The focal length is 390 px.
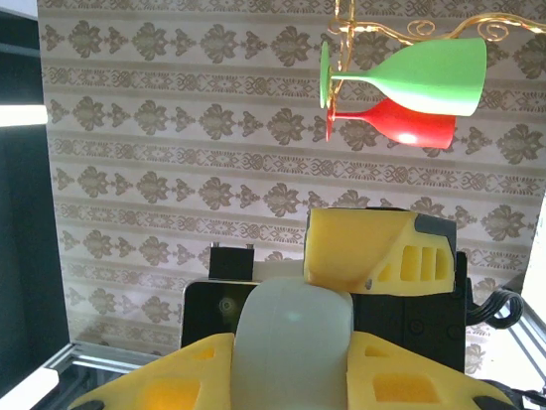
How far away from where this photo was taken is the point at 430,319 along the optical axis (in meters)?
0.17

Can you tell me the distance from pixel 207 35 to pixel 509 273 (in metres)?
0.71

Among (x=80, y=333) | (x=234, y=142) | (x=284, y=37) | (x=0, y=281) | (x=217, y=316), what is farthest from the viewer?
(x=0, y=281)

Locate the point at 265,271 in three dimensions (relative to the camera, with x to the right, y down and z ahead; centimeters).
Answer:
(-0.4, 3.4, 19.9)

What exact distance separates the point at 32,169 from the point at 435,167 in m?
2.41

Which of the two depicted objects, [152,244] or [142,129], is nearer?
[142,129]

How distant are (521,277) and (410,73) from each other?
0.50 m

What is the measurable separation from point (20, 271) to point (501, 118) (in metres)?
2.81

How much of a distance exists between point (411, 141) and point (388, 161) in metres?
0.17

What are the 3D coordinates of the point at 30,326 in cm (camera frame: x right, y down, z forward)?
(-163.6, 81.6, 262.4)

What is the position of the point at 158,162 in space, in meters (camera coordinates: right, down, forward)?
(-0.235, -0.087, 0.801)

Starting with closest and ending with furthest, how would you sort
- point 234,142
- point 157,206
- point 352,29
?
point 352,29 < point 234,142 < point 157,206

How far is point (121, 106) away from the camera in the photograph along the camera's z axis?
78.9 centimetres

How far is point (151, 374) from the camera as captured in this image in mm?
72

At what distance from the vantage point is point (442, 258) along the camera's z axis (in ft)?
0.43

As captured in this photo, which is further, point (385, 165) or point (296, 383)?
point (385, 165)

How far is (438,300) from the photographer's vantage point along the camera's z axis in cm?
17.0

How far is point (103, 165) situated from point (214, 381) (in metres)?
0.85

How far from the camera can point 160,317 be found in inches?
35.01

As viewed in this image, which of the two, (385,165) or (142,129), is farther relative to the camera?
(142,129)

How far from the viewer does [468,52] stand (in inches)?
15.34

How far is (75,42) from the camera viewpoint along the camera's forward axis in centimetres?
77.8

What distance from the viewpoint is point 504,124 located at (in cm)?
64.7
